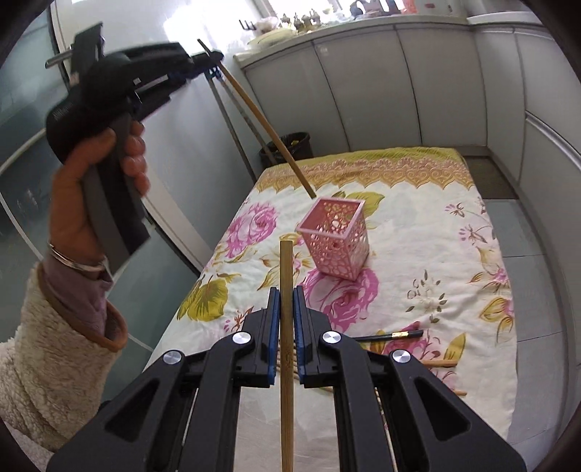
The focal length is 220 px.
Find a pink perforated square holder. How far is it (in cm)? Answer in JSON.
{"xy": [335, 237], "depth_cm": 26.9}
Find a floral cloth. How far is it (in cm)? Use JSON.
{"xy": [417, 232], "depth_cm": 34.0}
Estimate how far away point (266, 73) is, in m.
0.916
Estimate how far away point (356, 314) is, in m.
0.288
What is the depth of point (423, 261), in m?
0.297
